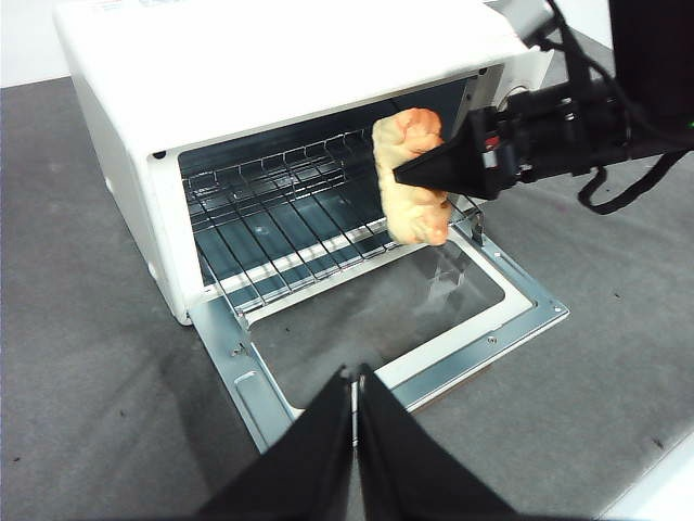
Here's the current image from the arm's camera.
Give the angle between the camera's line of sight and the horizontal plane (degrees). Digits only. 48
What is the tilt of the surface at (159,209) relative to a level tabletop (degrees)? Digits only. 88
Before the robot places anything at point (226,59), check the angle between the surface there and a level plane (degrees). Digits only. 1
